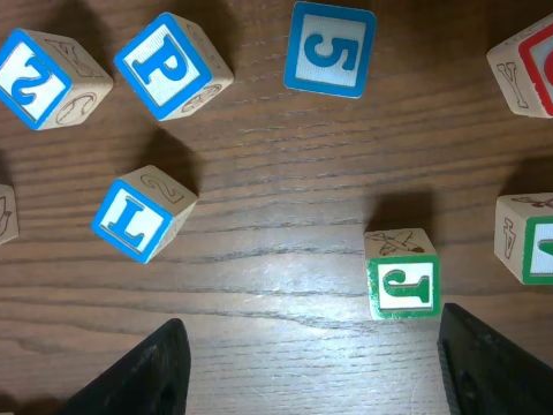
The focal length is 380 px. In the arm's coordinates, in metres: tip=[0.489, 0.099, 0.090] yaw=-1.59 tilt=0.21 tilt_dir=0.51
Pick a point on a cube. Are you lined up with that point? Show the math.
Cube: at (44, 75)
Spot straight below the gripper: (323, 228)
Offset right in the picture ≈ -0.111 m
Offset up in the picture ≈ 0.071 m
Picture right, in the arm's axes = (cos(yaw), sin(yaw)) = (cos(-1.59), sin(-1.59)) = (-0.019, -1.000)
Picture up, in the arm's axes = (-sin(yaw), cos(yaw)) = (1.000, -0.019)
Move = offset right * picture right + offset up * picture up = -0.111 * (-0.019, -1.000) + 0.071 * (1.000, -0.019) = (0.073, 0.110) m
Goal = tip + move = (0.489, 0.099) + (0.073, 0.110) = (0.562, 0.209) m
Distance to move = sqrt(0.073^2 + 0.110^2) = 0.132 m
Lined up (within 0.02 m)? 0.132 >= 0.02, so no
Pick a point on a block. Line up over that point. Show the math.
Block: at (333, 30)
Spot straight below the gripper: (323, 228)
Offset right in the picture ≈ 0.003 m
Offset up in the picture ≈ 0.085 m
Picture right, in the arm's axes = (cos(yaw), sin(yaw)) = (cos(-1.59), sin(-1.59)) = (-0.019, -1.000)
Picture up, in the arm's axes = (-sin(yaw), cos(yaw)) = (1.000, -0.019)
Move = offset right * picture right + offset up * picture up = 0.003 * (-0.019, -1.000) + 0.085 * (1.000, -0.019) = (0.085, -0.005) m
Goal = tip + move = (0.489, 0.099) + (0.085, -0.005) = (0.574, 0.094) m
Distance to move = sqrt(0.085^2 + (-0.005)^2) = 0.085 m
Lined up to begin with (within 0.02 m)? 0.085 >= 0.02, so no
